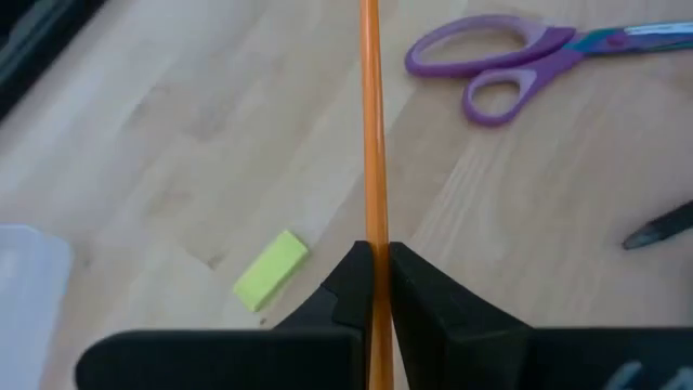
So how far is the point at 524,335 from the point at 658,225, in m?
It's about 0.192 meters.
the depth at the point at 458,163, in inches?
Approximately 8.2 inches.
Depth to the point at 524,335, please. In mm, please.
The depth is 36 millimeters.
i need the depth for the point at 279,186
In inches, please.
Depth: 8.9 inches.
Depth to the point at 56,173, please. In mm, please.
It's 269 millimeters away.
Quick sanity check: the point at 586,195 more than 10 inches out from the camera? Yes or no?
no
